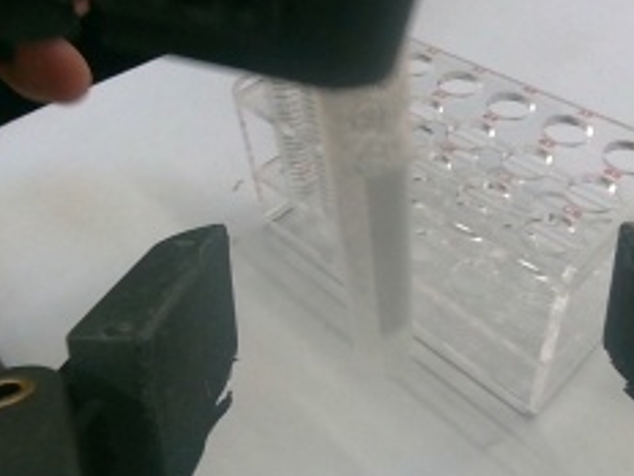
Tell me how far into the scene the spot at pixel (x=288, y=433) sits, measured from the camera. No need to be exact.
0.21 meters
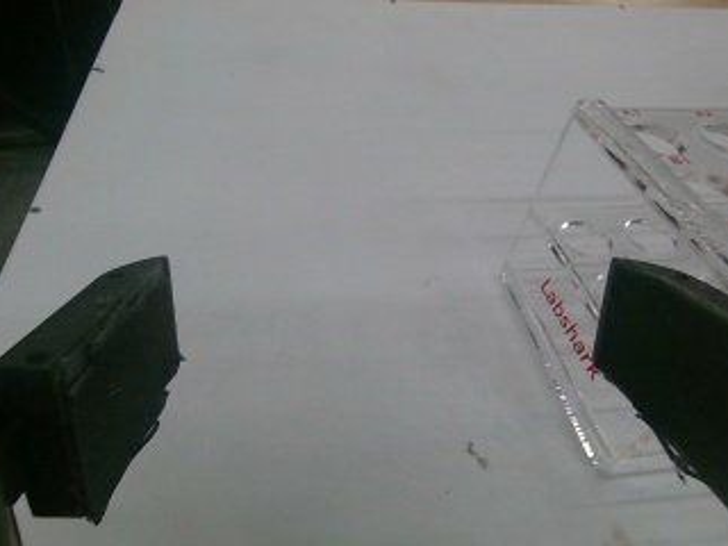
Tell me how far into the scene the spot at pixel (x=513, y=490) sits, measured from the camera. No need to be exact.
0.14 meters
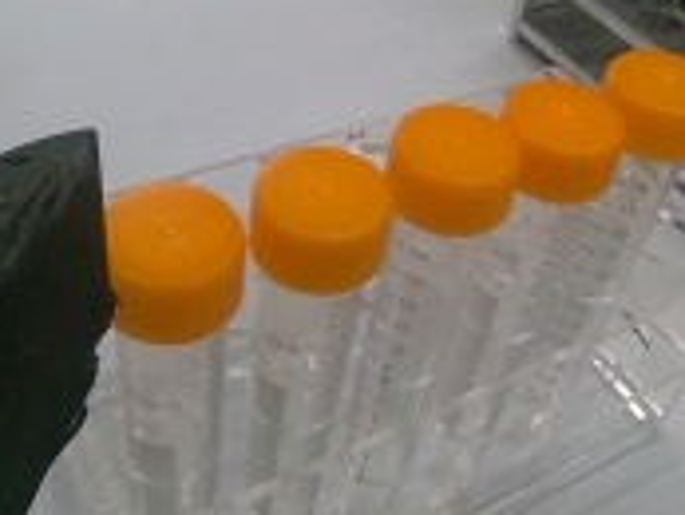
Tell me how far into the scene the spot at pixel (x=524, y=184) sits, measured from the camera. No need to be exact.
0.14 meters
